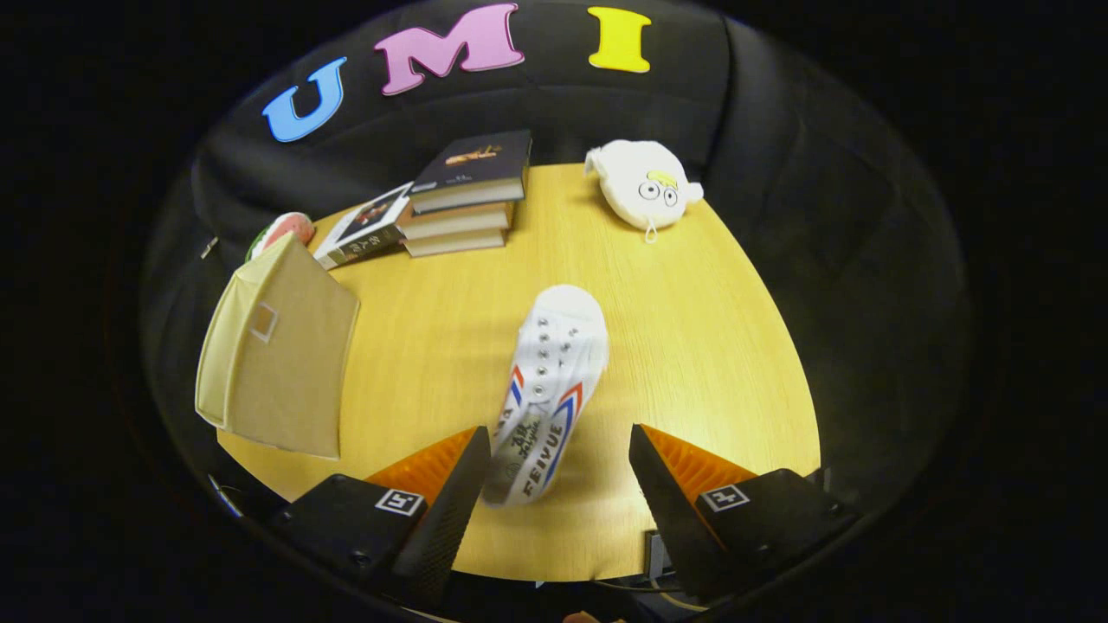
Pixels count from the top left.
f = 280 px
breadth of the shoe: 2.7 inches
